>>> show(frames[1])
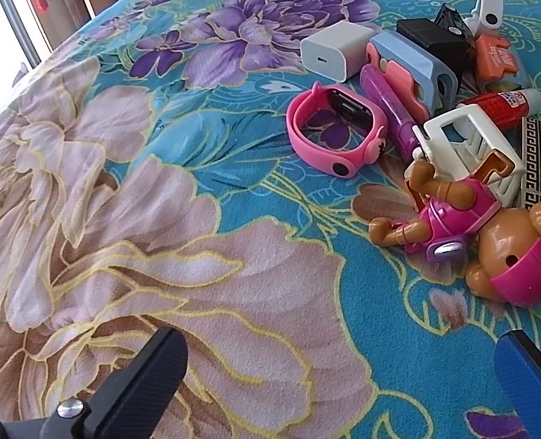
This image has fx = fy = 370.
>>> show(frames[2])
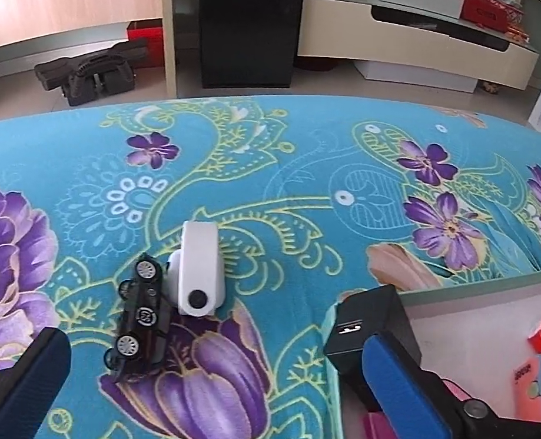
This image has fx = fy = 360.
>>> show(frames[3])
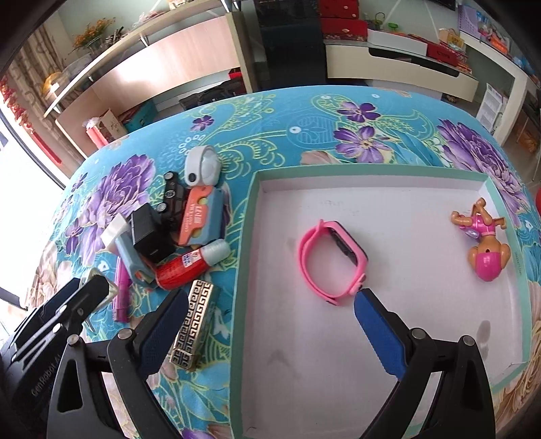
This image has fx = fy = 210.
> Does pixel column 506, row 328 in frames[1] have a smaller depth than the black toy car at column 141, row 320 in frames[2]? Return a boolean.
true
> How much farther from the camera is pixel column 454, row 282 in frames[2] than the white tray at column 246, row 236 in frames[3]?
2.8 inches
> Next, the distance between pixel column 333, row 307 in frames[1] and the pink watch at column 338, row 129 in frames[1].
4.2 inches
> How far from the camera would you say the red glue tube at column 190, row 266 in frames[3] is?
6.8 inches
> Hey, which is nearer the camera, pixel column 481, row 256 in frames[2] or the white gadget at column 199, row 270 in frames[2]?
the white gadget at column 199, row 270 in frames[2]
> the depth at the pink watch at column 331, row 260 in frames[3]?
6.5 inches
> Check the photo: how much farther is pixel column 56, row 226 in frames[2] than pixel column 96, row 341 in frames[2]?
1.8 inches
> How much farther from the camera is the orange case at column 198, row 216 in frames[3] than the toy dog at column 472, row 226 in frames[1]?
2.7 inches
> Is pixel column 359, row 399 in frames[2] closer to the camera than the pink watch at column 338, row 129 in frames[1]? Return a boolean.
true
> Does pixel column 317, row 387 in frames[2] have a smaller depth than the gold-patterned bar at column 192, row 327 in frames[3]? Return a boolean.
false
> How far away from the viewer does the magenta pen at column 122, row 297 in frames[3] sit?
6.9 inches
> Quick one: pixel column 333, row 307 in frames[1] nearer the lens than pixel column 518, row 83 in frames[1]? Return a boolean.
true
